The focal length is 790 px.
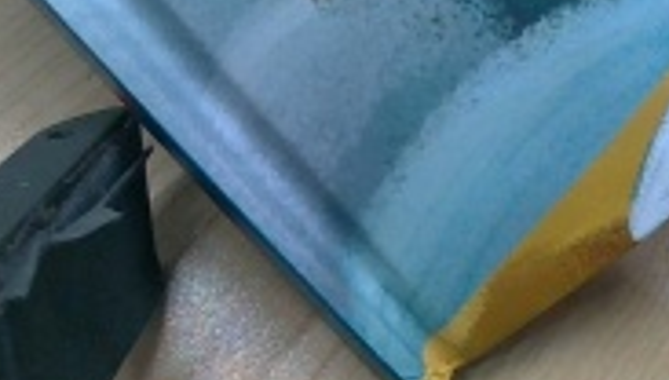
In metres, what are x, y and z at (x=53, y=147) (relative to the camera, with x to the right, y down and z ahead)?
(-0.028, -0.004, 0.082)

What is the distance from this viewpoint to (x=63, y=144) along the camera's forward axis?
84 millimetres

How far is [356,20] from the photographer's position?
0.089 meters

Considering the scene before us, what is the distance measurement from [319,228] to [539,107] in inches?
1.17

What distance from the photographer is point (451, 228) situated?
0.094 m

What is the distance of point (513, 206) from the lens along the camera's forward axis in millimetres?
92

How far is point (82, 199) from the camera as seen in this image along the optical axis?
0.258ft

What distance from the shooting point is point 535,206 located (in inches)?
3.61

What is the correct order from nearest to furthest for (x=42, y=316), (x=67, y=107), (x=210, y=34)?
(x=42, y=316), (x=210, y=34), (x=67, y=107)

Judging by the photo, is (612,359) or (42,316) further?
(612,359)

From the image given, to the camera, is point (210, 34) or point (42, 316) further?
point (210, 34)

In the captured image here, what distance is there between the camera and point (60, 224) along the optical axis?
0.074m

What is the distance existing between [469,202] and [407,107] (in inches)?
0.53

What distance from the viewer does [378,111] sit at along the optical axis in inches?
3.62

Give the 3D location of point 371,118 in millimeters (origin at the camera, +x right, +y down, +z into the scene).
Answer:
(4, -8, 92)

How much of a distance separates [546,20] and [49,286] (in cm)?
5.7

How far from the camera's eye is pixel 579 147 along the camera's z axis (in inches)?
3.52

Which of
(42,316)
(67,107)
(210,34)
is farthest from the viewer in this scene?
(67,107)

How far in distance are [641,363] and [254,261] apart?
0.175 ft

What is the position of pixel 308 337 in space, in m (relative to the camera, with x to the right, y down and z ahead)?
(-0.003, 0.019, 0.102)

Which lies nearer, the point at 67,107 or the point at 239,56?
the point at 239,56
